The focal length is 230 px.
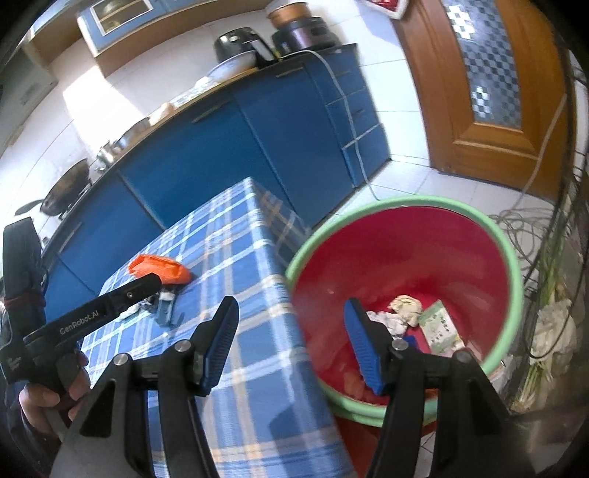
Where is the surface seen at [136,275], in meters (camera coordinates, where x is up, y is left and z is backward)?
(-0.043, 0.208, -0.249)

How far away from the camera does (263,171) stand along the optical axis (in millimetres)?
840

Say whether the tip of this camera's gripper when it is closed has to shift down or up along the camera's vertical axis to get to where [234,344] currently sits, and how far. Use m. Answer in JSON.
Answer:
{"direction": "down", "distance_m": 0.055}

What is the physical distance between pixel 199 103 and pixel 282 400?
805 millimetres

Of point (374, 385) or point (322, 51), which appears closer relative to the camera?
point (374, 385)

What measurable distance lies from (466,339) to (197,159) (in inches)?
33.46

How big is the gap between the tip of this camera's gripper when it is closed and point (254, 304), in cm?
9.3

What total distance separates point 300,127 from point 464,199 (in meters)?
0.827

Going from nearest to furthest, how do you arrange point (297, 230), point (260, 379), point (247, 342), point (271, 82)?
point (260, 379)
point (247, 342)
point (297, 230)
point (271, 82)

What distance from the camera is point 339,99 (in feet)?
3.014

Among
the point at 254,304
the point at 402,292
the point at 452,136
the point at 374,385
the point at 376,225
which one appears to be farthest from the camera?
the point at 452,136

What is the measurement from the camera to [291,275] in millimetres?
252

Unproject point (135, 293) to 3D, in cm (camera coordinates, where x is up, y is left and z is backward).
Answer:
(-4.3, 13.5, -15.8)

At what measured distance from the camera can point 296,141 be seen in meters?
0.877

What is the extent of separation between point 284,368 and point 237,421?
0.060 metres

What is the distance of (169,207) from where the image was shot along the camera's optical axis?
0.679 metres

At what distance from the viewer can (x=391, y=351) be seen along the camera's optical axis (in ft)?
0.231

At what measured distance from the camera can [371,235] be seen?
0.288 meters

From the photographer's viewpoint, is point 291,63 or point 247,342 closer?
point 247,342

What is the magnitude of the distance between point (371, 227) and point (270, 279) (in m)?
0.150

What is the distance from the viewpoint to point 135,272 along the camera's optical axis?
9.76 inches

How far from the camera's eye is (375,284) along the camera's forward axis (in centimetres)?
35.4

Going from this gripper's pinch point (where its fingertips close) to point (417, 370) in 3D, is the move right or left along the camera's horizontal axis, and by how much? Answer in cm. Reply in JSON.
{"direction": "right", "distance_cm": 4.2}

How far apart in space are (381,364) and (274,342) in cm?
12.0

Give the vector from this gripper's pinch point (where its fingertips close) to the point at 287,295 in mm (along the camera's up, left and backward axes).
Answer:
(-12, 5, -77)

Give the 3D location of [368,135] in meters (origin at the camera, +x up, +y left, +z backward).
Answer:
(0.599, -0.427, -1.102)
